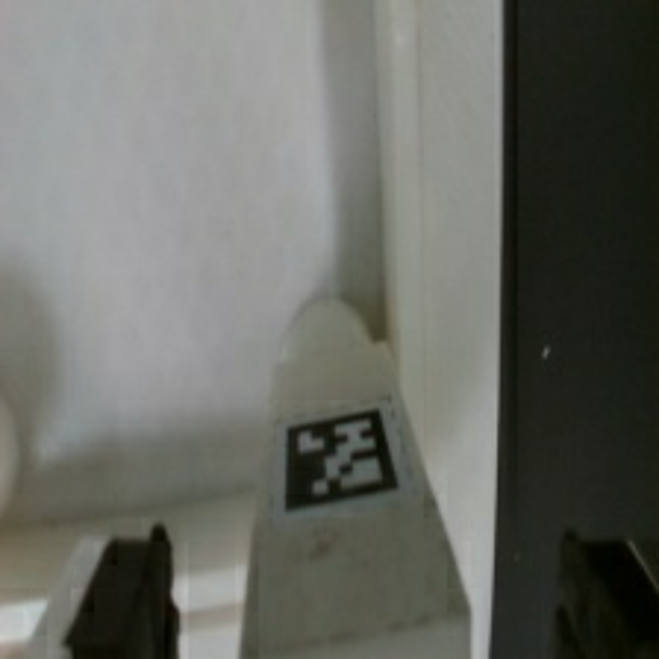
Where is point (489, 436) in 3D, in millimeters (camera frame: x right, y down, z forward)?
(44, 18, 131)

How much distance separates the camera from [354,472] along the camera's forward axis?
0.087 metres

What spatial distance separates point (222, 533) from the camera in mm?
147

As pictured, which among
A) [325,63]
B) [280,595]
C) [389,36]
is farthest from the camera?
[325,63]

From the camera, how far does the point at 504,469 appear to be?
16.5 cm

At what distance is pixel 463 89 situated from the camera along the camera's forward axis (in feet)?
0.376

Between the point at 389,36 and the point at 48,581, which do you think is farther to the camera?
the point at 48,581

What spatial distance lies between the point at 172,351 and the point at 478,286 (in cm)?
9.4

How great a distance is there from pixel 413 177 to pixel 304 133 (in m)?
0.038

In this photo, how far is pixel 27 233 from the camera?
13.9cm

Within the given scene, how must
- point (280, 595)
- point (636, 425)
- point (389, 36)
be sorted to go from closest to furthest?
1. point (280, 595)
2. point (389, 36)
3. point (636, 425)

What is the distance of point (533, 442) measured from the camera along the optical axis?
0.540 feet

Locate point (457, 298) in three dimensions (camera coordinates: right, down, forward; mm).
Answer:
(33, -4, 124)

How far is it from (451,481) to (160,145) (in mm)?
101

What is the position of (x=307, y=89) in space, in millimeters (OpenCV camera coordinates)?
(-8, -39, 138)

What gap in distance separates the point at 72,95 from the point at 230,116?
0.147 ft

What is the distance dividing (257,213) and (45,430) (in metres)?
0.080

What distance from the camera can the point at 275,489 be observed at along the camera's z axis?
0.087 metres

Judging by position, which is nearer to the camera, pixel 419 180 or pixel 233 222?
pixel 419 180

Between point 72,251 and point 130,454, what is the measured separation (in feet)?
0.133

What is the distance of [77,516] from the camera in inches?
6.15

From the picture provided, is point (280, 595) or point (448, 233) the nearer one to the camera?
point (280, 595)

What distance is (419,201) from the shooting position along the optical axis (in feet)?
0.389
